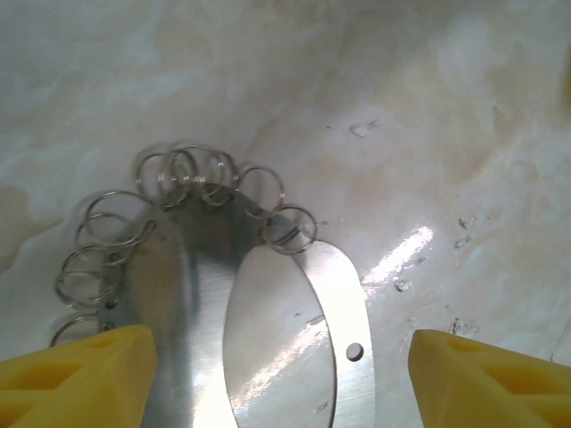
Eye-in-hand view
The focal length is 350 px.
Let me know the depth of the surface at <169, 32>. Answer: The surface at <169, 32> has a depth from the camera of 5.8 inches.
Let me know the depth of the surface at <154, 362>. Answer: The surface at <154, 362> has a depth from the camera of 3.9 inches.
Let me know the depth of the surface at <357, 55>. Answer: The surface at <357, 55> has a depth from the camera of 6.4 inches.
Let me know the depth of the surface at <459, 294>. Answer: The surface at <459, 294> has a depth from the camera of 6.9 inches.
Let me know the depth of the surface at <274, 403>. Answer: The surface at <274, 403> has a depth from the camera of 6.3 inches.
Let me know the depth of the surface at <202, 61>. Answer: The surface at <202, 61> has a depth from the camera of 5.9 inches.
